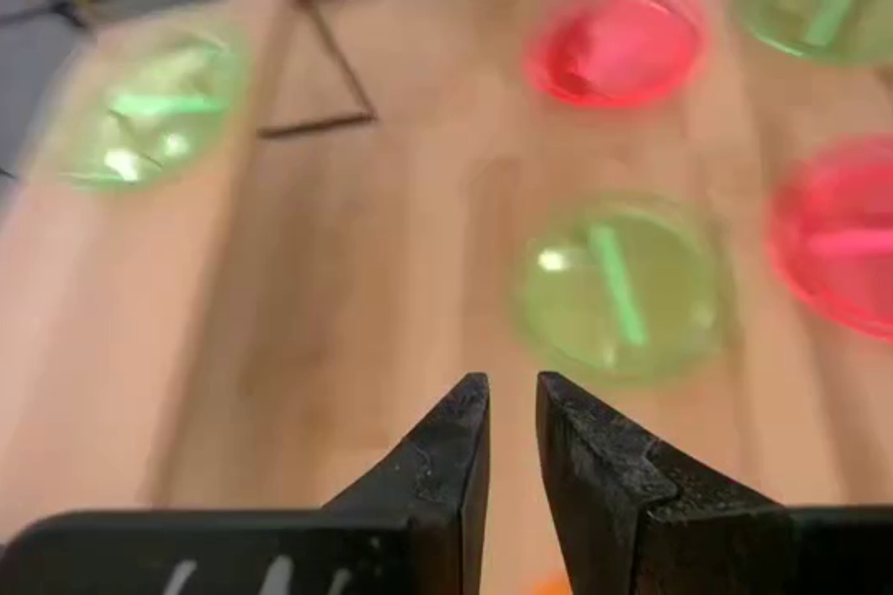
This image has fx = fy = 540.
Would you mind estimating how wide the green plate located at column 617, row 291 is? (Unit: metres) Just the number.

0.143

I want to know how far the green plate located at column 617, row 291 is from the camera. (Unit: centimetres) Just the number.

39.5

